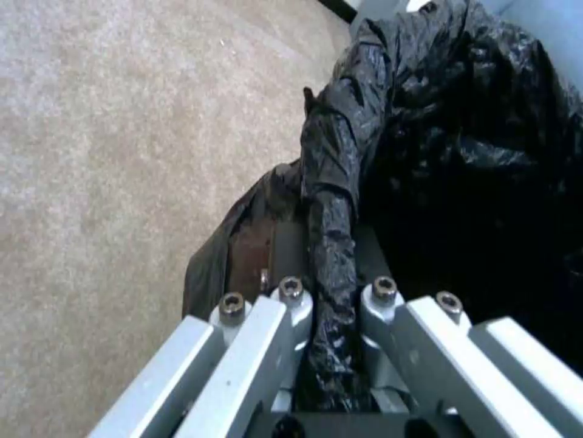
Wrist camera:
The camera is separated from the spot at column 127, row 38 by 0.548 m.
Of the spot at column 384, row 54 and the spot at column 47, row 230, the lower depth value goes to the spot at column 384, row 54.
The depth of the spot at column 333, row 220 is 0.101 m.
Between the spot at column 32, row 101 and the spot at column 279, row 74, the one that lies farther from the camera is the spot at column 279, row 74.
Seen from the camera, the spot at column 45, row 199 lies at a depth of 0.366 m.
